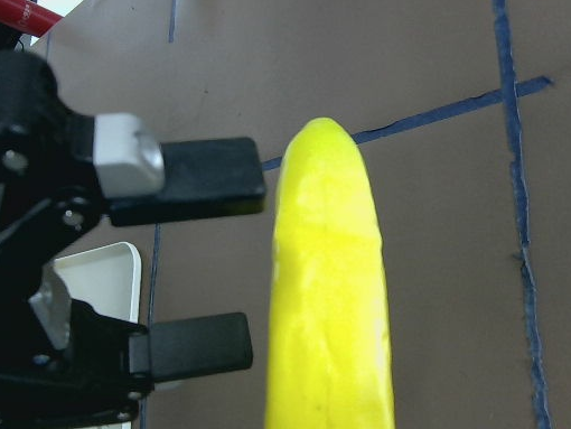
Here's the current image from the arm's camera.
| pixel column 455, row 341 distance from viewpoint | 33.9 cm |
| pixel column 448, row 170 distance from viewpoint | 36.6 cm |
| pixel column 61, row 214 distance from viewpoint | 13.2 cm |
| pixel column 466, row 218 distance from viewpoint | 35.0 cm |
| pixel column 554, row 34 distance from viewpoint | 33.3 cm |
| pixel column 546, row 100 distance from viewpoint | 32.9 cm |
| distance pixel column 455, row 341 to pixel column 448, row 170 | 11.7 cm |
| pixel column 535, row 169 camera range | 32.6 cm |
